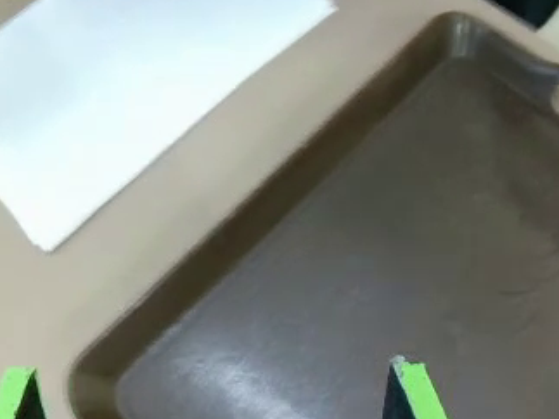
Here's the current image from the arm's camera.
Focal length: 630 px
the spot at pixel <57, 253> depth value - 41.2 cm
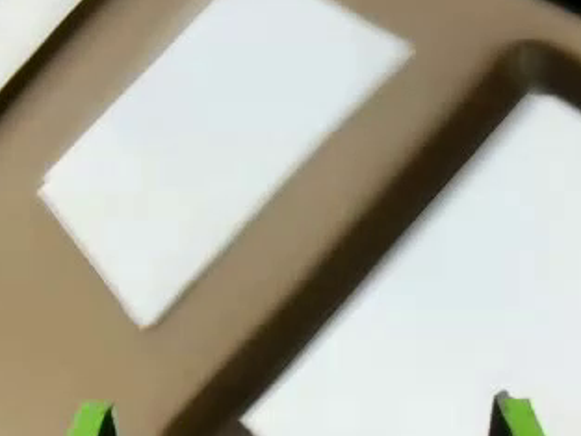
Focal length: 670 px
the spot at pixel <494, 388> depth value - 36.4 cm
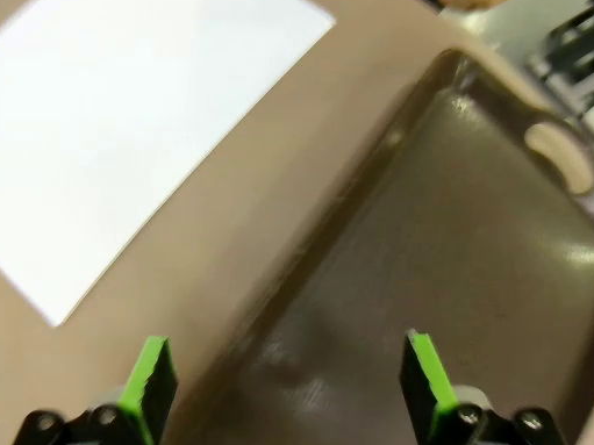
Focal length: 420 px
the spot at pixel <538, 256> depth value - 29.9 cm
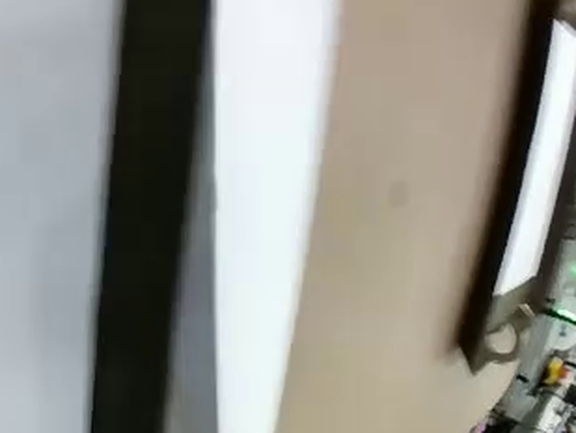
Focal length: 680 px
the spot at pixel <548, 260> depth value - 82.7 cm
